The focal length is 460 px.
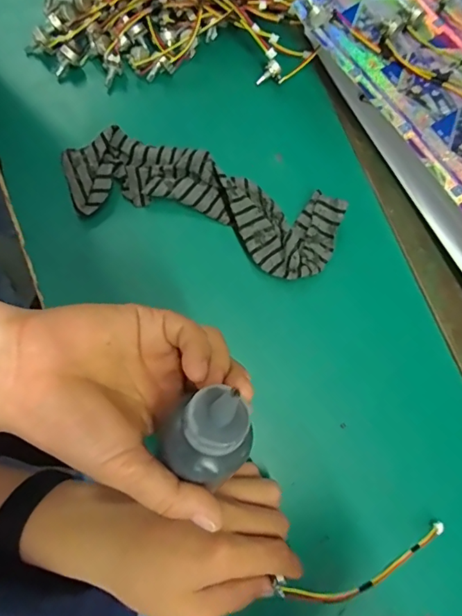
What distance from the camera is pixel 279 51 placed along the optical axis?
1.365ft

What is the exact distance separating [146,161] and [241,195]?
0.281 ft

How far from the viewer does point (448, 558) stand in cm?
37.2

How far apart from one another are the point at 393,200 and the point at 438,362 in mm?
154

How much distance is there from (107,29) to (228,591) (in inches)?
17.58

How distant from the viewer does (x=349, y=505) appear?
1.351 feet

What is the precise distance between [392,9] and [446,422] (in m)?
0.365

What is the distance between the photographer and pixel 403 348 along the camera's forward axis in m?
0.438

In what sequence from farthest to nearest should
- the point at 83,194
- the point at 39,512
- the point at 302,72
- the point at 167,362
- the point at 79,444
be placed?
the point at 302,72 → the point at 83,194 → the point at 39,512 → the point at 167,362 → the point at 79,444

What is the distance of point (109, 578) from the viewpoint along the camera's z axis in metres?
0.288

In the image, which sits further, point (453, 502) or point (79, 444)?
point (453, 502)

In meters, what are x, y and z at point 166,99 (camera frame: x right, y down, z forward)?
(-0.062, -0.200, 0.433)

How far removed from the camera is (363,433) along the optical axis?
43.4cm

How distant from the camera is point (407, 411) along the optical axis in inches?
16.59

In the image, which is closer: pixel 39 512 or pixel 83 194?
pixel 39 512

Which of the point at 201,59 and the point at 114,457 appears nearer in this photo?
the point at 114,457

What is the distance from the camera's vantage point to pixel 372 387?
44.4cm

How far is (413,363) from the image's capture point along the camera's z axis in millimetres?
430

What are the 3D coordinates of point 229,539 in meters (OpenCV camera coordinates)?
(-0.001, 0.140, 0.280)

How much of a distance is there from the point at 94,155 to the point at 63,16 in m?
0.141

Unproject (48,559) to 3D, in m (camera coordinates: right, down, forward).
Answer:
(-0.116, 0.159, 0.294)

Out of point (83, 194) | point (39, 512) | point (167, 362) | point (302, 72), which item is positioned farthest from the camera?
point (302, 72)

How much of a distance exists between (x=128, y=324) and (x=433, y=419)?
30.3 cm
